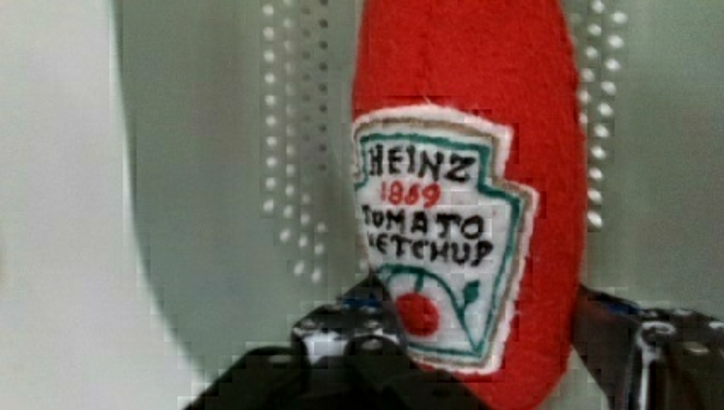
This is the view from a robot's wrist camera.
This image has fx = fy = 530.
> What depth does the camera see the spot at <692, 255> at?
7.4 inches
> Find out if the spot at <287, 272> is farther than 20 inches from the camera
No
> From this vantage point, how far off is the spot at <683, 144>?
7.2 inches
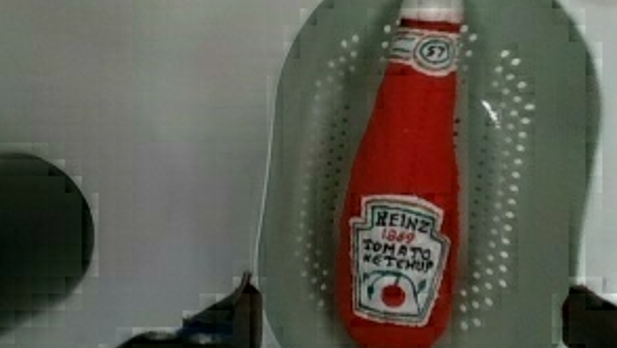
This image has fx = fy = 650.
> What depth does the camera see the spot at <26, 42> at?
12.9 inches
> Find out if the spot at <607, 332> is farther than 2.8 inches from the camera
Yes
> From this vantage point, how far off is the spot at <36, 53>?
12.9 inches
